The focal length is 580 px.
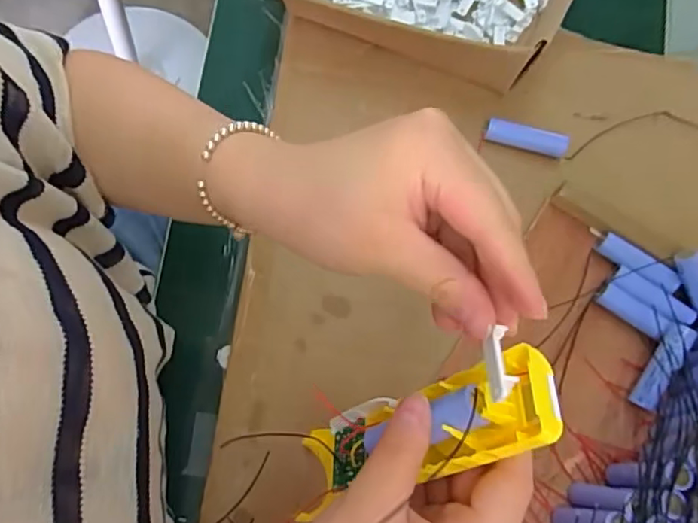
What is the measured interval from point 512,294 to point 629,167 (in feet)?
1.179

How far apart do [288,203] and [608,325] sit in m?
0.323

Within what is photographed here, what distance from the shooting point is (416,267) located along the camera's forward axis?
23.6 cm

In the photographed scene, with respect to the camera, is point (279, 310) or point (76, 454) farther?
point (279, 310)

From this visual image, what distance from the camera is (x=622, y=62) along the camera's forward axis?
1.798 feet

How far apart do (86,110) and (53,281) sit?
0.410 ft

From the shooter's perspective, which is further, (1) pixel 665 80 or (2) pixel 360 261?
(1) pixel 665 80

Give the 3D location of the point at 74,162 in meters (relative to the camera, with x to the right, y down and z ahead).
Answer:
(-0.159, -0.057, 0.326)

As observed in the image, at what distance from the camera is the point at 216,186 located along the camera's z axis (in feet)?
0.922

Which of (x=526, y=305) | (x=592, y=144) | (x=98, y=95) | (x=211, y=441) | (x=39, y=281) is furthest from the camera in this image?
(x=592, y=144)

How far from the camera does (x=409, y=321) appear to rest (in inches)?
18.02

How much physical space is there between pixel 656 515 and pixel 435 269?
0.259 meters

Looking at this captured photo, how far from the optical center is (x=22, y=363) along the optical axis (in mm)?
222

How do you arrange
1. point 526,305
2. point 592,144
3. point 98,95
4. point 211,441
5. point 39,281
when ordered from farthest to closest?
point 592,144 → point 211,441 → point 98,95 → point 39,281 → point 526,305

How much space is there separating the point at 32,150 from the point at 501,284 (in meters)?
0.246

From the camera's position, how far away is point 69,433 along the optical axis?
242 millimetres

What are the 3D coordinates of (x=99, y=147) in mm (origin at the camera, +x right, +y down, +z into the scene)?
(-148, -67, 336)

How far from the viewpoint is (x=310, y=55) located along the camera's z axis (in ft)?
1.735

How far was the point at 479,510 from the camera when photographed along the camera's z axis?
23.3 centimetres

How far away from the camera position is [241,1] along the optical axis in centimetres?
54.4

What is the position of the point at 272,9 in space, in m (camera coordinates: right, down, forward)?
(-0.072, -0.227, 0.542)

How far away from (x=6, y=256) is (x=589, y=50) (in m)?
0.507

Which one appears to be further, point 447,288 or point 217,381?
point 217,381
